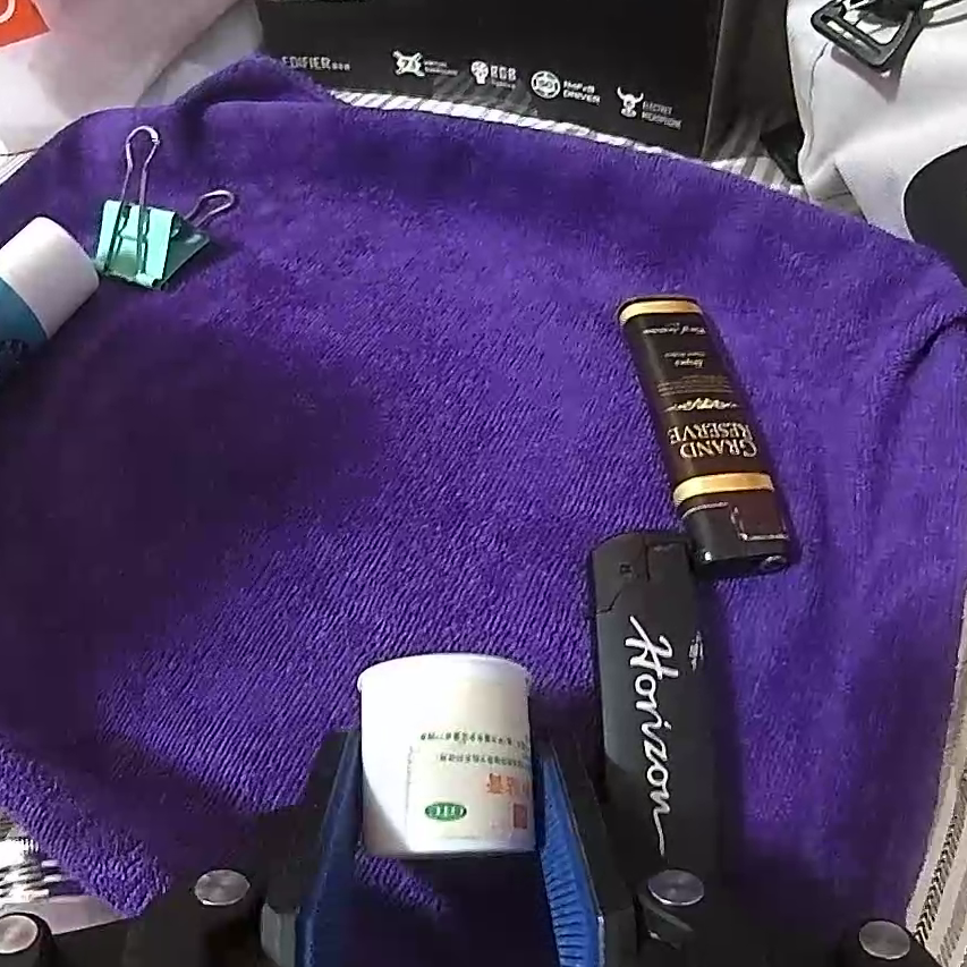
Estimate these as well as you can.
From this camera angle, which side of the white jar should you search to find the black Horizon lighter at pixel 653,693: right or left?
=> Right.
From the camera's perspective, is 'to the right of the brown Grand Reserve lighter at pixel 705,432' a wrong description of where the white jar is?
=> Yes.
